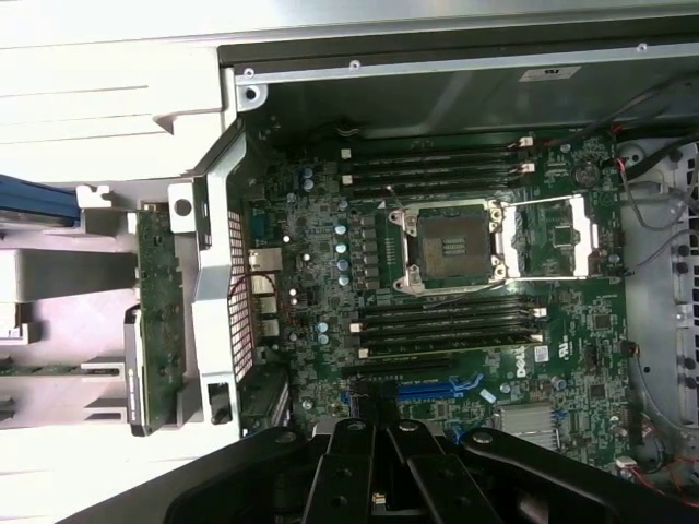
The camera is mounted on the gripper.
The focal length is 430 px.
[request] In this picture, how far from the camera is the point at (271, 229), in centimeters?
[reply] 34.8 cm
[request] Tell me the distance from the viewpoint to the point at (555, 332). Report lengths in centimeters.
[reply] 35.6 cm
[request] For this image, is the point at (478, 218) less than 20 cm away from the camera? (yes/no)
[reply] no
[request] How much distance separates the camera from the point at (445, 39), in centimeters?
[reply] 20.3 cm
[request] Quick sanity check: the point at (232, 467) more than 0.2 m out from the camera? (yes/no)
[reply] no
